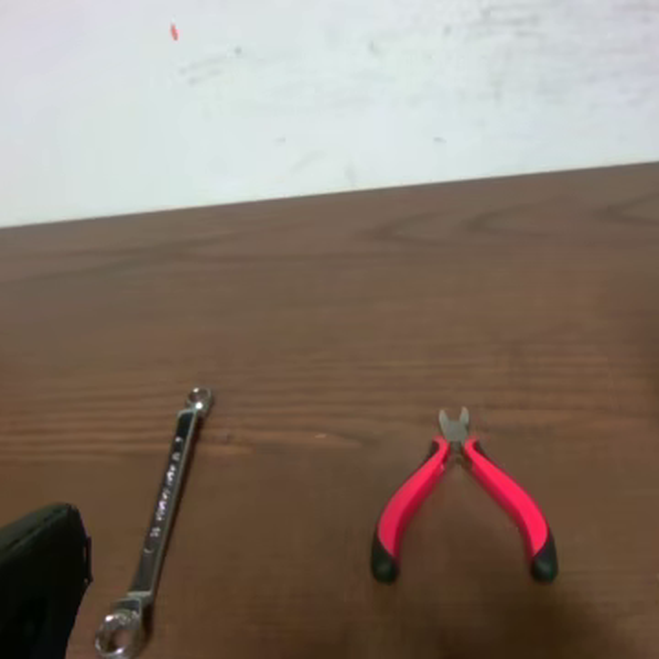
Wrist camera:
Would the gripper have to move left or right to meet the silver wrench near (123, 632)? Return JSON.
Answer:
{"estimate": "left"}
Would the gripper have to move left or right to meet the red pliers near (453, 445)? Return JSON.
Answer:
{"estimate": "right"}
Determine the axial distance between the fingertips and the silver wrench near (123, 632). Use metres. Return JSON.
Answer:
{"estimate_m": 0.098}
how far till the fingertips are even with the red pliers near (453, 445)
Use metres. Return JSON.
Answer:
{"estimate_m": 0.181}
